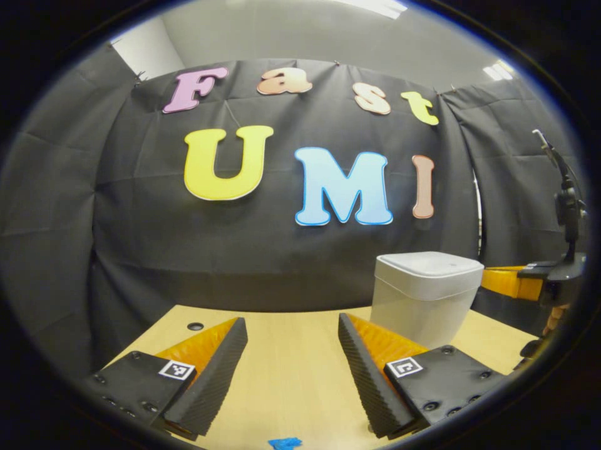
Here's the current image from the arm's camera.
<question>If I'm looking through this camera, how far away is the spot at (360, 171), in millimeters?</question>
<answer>677 mm.</answer>
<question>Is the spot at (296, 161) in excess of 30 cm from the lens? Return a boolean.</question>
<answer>True</answer>
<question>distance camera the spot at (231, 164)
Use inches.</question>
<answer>25.0 in.</answer>
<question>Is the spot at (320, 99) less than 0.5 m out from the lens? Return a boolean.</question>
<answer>False</answer>
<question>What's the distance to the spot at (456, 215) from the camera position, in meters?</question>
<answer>0.717 m.</answer>
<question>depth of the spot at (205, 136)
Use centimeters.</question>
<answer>61.6 cm.</answer>
